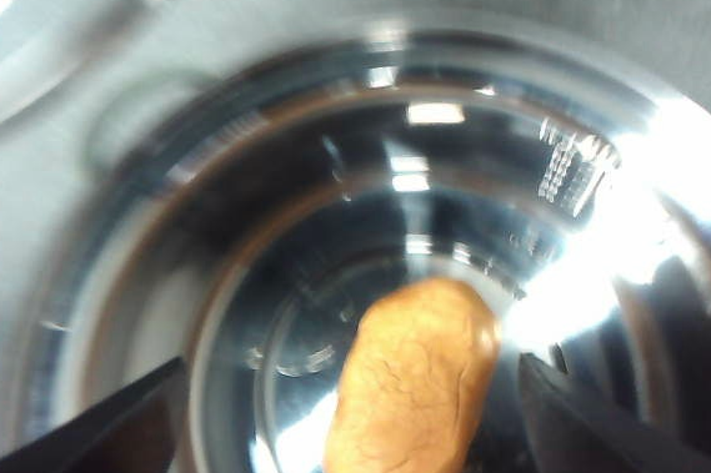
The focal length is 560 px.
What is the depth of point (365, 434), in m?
0.185
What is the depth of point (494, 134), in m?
0.204
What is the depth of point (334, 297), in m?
0.269
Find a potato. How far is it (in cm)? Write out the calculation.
Position in the image: (410, 397)
Endpoints: (338, 380), (479, 419)
Span in the image = √((479 − 338)² + (419 − 380)²) = 146 px
True span ≈ 5.0 cm
Depth = focal length × true span / span in the image = 560 × 5.0 / 146 = 19.2 cm
